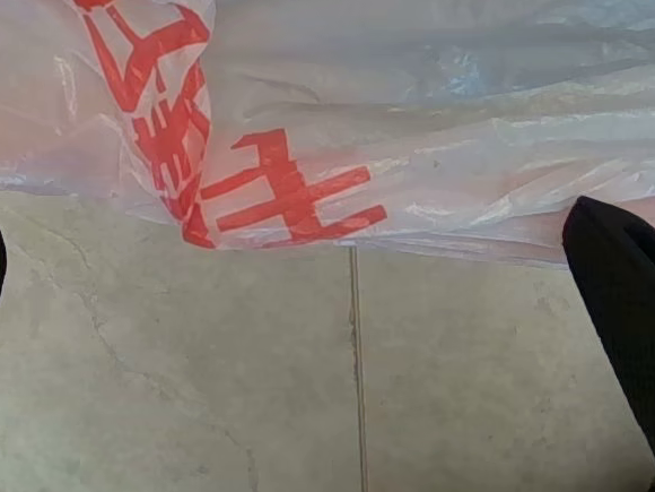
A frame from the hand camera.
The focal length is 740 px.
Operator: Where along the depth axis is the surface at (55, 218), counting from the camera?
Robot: 35.8 cm, roughly.
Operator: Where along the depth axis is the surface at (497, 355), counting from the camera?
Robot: 39.8 cm, roughly.
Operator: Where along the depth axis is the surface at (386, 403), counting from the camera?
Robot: 40.3 cm, roughly.
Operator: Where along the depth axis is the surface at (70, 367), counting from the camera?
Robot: 38.2 cm, roughly.
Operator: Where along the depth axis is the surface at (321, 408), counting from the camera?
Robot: 40.1 cm, roughly.
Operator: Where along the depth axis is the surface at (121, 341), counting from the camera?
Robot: 37.9 cm, roughly.
